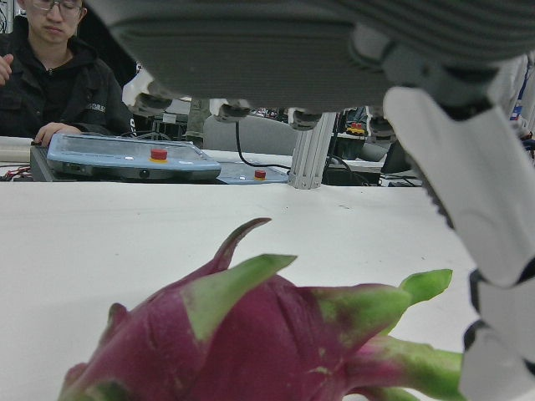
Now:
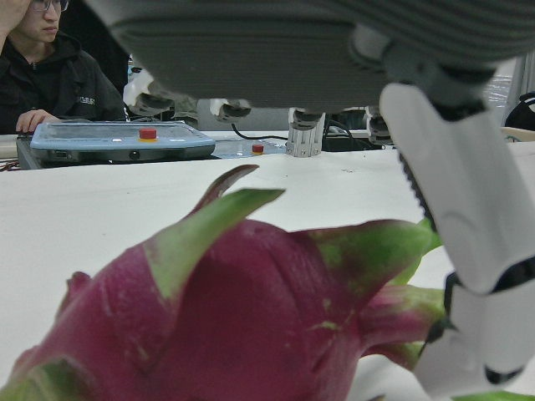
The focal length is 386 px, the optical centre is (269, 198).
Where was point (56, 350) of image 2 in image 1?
[109, 374]
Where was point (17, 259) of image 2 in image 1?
[39, 273]
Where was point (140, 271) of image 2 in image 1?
[178, 315]
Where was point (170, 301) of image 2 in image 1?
[202, 342]
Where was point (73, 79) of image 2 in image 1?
[87, 89]
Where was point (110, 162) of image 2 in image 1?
[122, 179]
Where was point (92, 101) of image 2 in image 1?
[103, 109]
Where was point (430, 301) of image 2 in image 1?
[406, 352]
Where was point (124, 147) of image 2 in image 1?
[135, 166]
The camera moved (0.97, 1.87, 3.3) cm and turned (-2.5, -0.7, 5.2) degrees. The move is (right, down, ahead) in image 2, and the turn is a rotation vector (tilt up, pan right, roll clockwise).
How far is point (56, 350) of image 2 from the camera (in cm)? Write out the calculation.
In image 1: (109, 374)
Lens distortion: small
With the camera's turn undone = (109, 374) rotated by (2.5, 0.7, -5.2) degrees = (133, 366)
Parallax in x = 133 − 56 = 77 px
Pixels from centre = 133 − 269 = -136 px
Depth = (focal length × move right − pixels from centre × move ahead) ÷ parallax = (386 × 0.97 − (-136) × 3.3) ÷ 77 = (374.42 − (-448.8)) ÷ 77 = 823.22 ÷ 77 = 10.7 cm
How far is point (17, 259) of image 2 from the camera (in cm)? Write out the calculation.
In image 1: (39, 273)
Lens distortion: small
With the camera's turn undone = (39, 273) rotated by (2.5, 0.7, -5.2) degrees = (54, 275)
Parallax in x = 54 − 17 = 37 px
Pixels from centre = 54 − 269 = -215 px
Depth = (focal length × move right − pixels from centre × move ahead) ÷ parallax = (386 × 0.97 − (-215) × 3.3) ÷ 37 = (374.42 − (-709.5)) ÷ 37 = 1083.92 ÷ 37 = 29.3 cm
